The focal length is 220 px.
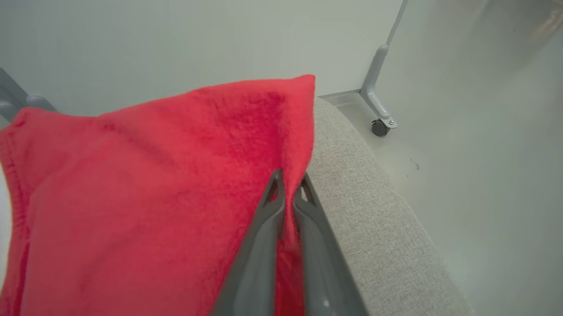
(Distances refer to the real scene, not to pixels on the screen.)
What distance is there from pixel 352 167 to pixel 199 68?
1.612ft

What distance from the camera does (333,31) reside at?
1.943ft

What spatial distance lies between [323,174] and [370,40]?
609 mm

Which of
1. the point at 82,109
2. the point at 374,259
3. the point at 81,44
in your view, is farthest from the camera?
the point at 82,109

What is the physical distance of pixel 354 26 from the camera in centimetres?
59.9

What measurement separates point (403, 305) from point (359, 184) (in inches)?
4.33

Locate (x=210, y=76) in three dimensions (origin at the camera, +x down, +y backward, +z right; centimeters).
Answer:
(-22.2, -58.3, -19.0)

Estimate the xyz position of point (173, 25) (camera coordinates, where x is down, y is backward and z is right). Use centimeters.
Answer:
(-29.2, -46.4, -23.6)

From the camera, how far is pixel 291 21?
1.762ft

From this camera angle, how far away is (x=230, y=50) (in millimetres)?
545

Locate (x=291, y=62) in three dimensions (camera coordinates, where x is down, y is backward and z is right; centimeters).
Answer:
(-27.9, -62.4, 3.0)

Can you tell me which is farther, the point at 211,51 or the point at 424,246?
the point at 211,51

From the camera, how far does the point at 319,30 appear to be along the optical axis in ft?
1.898

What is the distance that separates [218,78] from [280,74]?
7.09 inches

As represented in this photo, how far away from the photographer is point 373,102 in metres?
0.732

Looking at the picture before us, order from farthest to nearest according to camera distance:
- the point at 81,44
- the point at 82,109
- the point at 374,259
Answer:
the point at 82,109
the point at 81,44
the point at 374,259

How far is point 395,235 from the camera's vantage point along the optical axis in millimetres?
202

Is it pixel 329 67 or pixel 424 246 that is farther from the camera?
pixel 329 67

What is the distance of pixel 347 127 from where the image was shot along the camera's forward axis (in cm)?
29.1

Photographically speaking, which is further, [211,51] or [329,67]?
[329,67]

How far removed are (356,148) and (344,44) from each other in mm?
502

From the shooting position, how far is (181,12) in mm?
450

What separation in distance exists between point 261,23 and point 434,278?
574 mm
